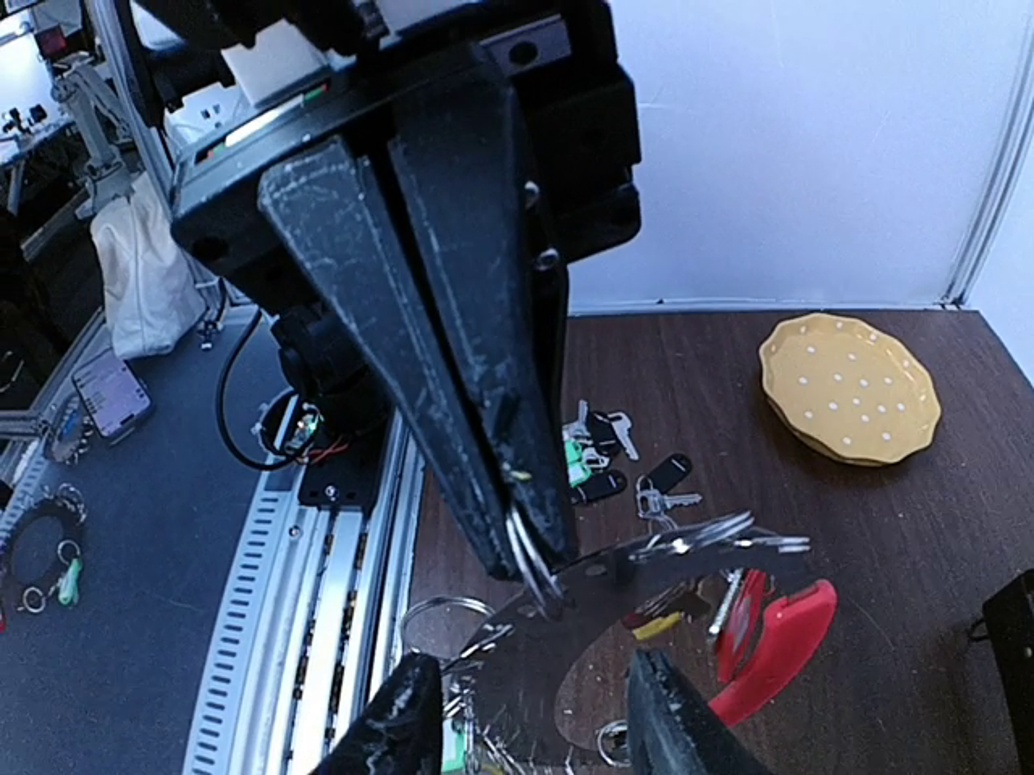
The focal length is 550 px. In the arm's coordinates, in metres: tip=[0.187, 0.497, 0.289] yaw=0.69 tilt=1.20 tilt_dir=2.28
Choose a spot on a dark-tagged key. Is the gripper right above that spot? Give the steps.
Dark-tagged key: at (666, 477)
Going straight down, the gripper lands at: (535, 694)
Error right in the picture ≈ 0.102 m
Error up in the picture ≈ 0.229 m
Picture right, in the arm's axes = (cos(yaw), sin(yaw)) = (cos(0.69), sin(0.69)) = (0.771, 0.637)
Picture up, in the arm's axes = (-sin(yaw), cos(yaw)) = (-0.637, 0.771)
Move = error right × picture right + error up × picture up = 0.102 × (0.771, 0.637) + 0.229 × (-0.637, 0.771) = (-0.067, 0.242) m
Goal = tip + move = (0.187, 0.497) + (-0.067, 0.242) = (0.120, 0.739) m
Distance to move = √((-0.067)² + 0.242²) = 0.251 m
Lined up (within 0.02 m)? 0.251 ≥ 0.02, so no
